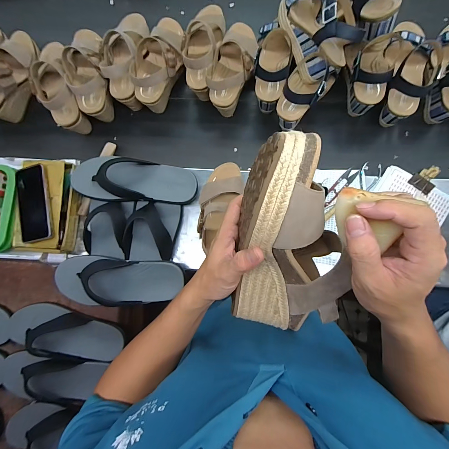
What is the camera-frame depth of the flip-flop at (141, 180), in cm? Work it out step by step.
Edges: (70, 177), (197, 183)
Real span across the view ≈ 28.4 cm
Apparent span = √((197 − 70)² + (183 − 177)²) = 127 px
Focal length ≈ 250 px
Distance from the camera = focal length × real span / apparent span = 250 × 28.4 / 127 = 55.9 cm
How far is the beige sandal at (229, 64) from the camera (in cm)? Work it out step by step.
Edges: (247, 24), (216, 108)
Real span across the view ≈ 21.2 cm
Apparent span = √((247 − 216)² + (108 − 24)²) = 90 px
Distance from the camera = focal length × real span / apparent span = 250 × 21.2 / 90 = 58.9 cm
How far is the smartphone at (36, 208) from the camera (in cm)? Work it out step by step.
Edges: (30, 166), (37, 242)
Real span across the view ≈ 16.9 cm
Apparent span = √((37 − 30)² + (242 − 166)²) = 76 px
Distance from the camera = focal length × real span / apparent span = 250 × 16.9 / 76 = 55.6 cm
